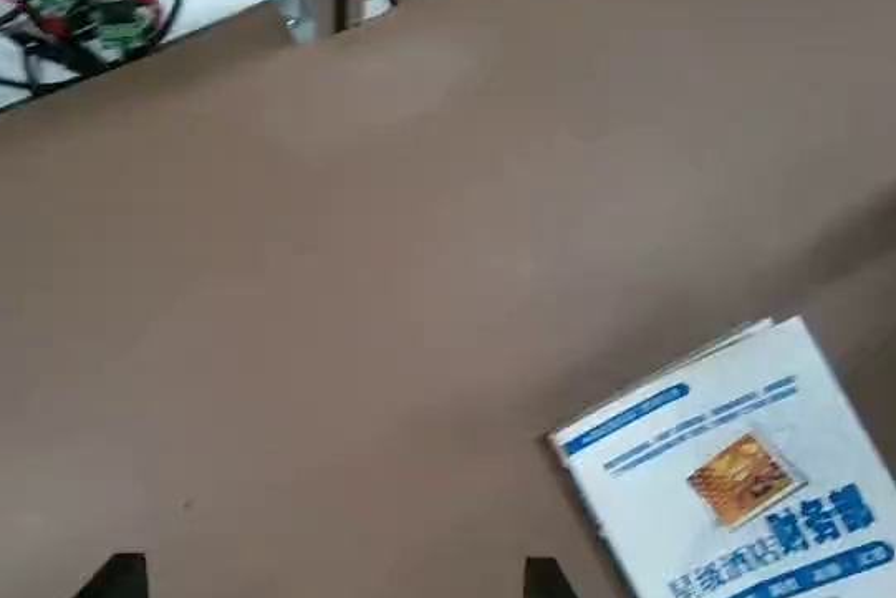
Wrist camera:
### From the tips of the fingers, how far forward along the approach axis is the book located at column 736, row 516? [mm] Just the number.
261

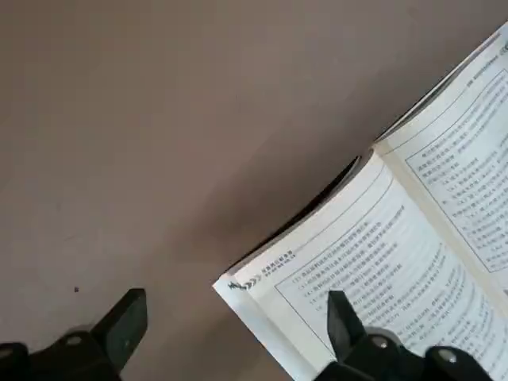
### From the tips of the fingers, how far forward along the approach axis is the book located at column 397, row 239? [mm] Just the number.
61

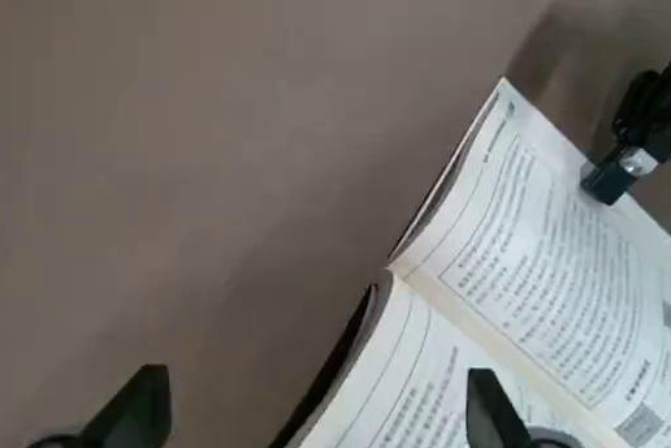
### From the tips of the fingers, how far forward along the approach axis is the book located at column 554, row 296? [mm] Just the number.
124

